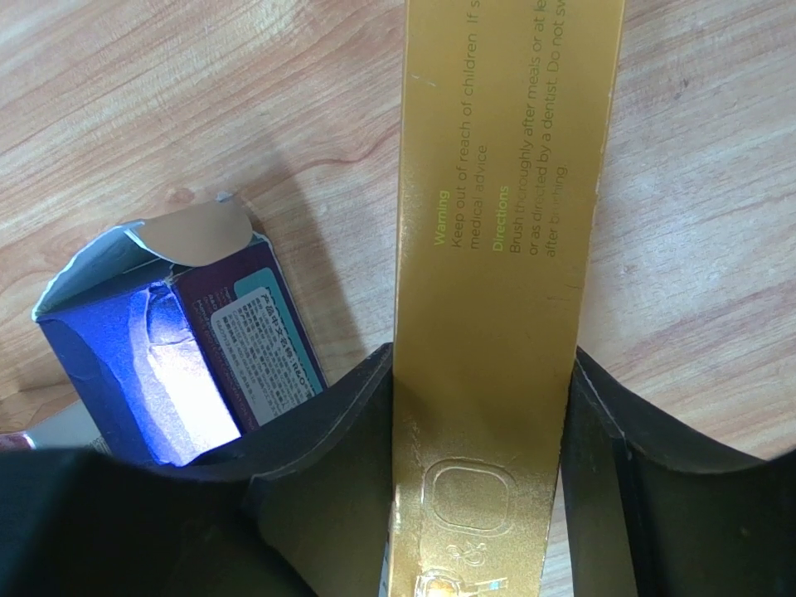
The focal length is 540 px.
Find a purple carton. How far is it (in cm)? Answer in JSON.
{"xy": [165, 316], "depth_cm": 12.3}
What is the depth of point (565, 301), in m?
0.110
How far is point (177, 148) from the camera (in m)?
0.163
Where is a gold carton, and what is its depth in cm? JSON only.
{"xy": [512, 60], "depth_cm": 9.7}
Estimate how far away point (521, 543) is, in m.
0.129
